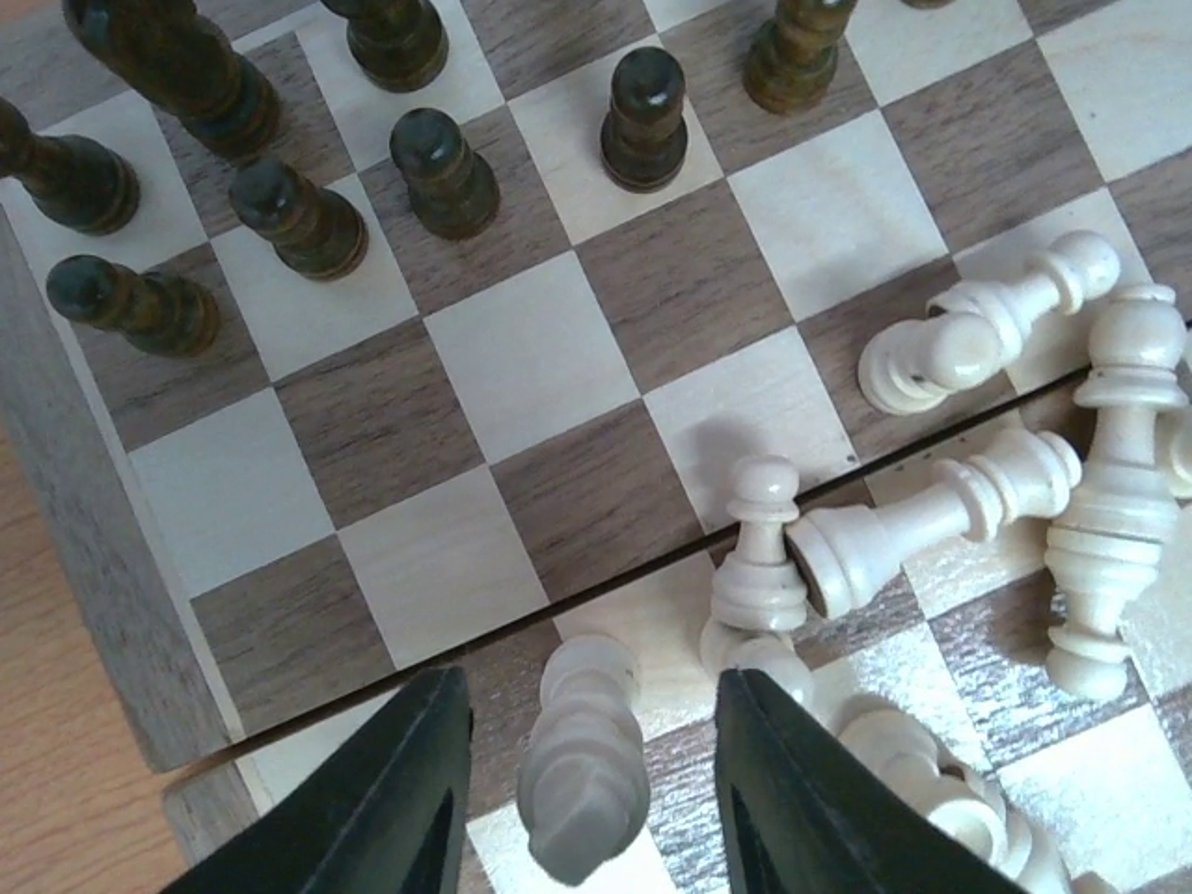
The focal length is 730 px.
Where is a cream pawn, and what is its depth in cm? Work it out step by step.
Position in the image: (1103, 554)
Edge pixels: (1080, 694), (1160, 284)
Size in the image = sqrt((1160 - 1080)^2 + (694 - 284)^2) = 418 px
Real size ≈ 6.8 cm
Depth = focal length * real size / size in the image = 730 * 6.8 / 418 = 11.9 cm
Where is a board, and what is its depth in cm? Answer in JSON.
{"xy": [440, 446], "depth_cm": 13.3}
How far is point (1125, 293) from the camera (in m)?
0.12
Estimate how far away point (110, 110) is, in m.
0.14
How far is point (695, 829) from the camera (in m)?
0.13
